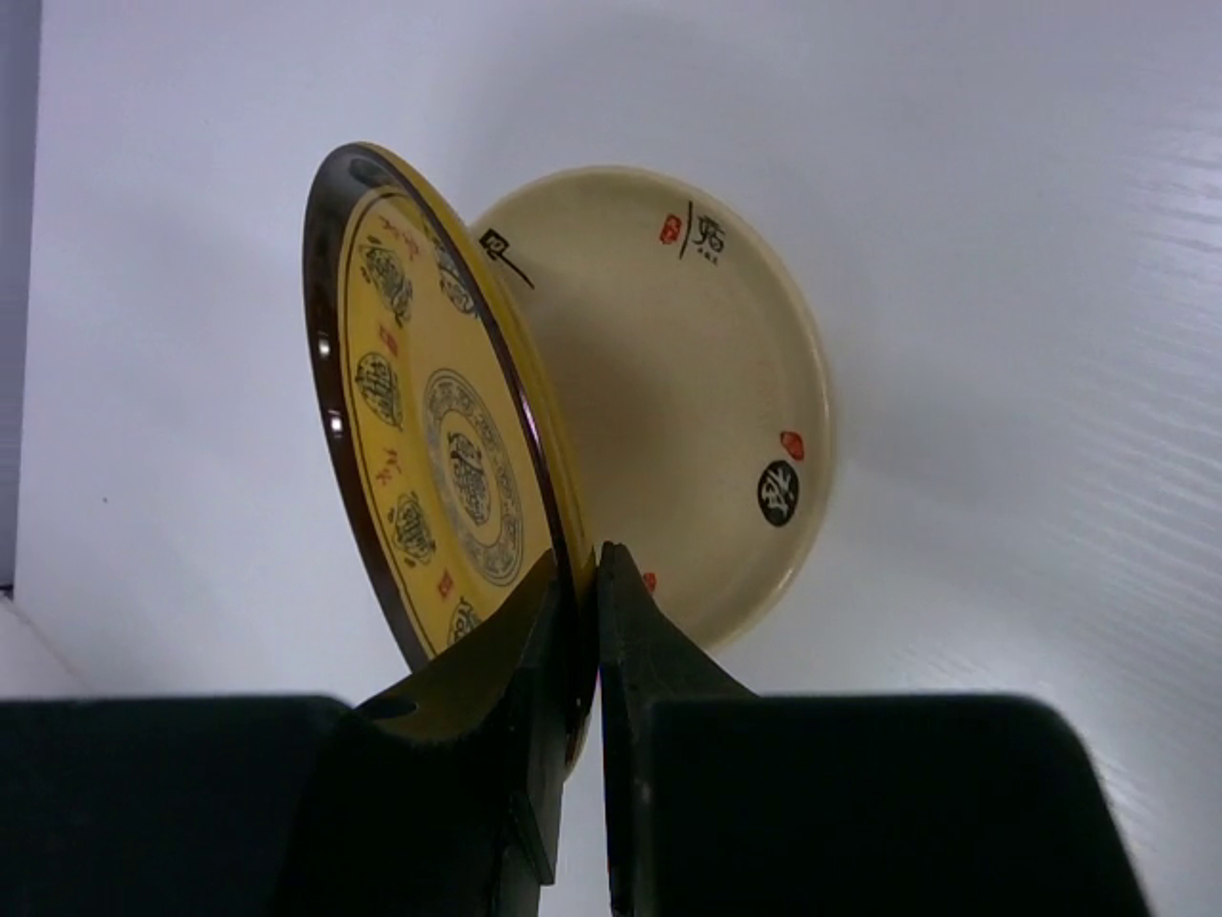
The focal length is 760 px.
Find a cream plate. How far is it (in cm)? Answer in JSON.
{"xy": [673, 325], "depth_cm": 21.9}
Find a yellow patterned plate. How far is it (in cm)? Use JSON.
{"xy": [451, 463], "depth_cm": 20.0}
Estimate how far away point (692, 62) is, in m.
0.217
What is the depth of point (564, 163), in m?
0.243
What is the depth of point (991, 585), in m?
0.190
